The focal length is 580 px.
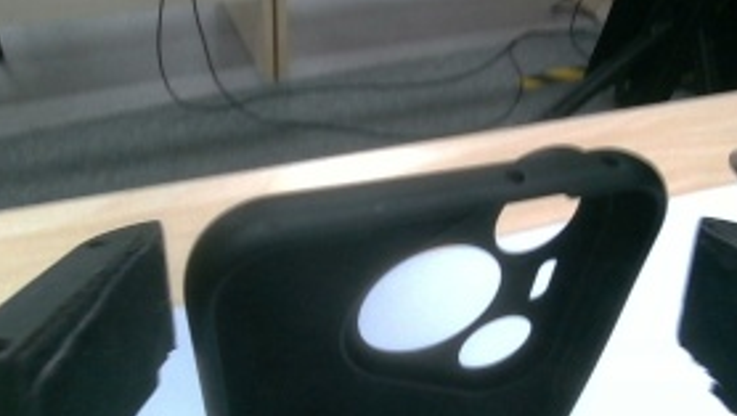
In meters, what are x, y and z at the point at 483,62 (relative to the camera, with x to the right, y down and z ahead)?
(0.351, -0.445, 1.753)

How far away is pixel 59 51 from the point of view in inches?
61.71

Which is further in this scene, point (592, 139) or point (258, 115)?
point (258, 115)

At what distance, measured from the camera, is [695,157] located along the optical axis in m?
0.402

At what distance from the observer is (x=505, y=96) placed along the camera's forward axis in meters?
1.649

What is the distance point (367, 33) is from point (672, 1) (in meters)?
0.848

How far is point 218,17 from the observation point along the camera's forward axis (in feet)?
5.737

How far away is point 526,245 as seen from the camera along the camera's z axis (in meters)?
0.302

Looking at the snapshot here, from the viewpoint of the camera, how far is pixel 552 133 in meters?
0.405

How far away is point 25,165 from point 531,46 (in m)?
1.477

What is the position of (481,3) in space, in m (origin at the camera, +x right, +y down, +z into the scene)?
(0.391, -0.710, 1.996)

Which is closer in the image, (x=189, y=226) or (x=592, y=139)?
(x=189, y=226)

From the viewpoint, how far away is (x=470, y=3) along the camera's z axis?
198.9 cm

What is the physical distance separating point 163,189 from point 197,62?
136.9 cm

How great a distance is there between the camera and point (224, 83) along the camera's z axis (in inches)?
60.78

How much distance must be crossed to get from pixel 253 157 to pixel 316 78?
0.365 metres

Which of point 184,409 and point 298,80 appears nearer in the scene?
point 184,409
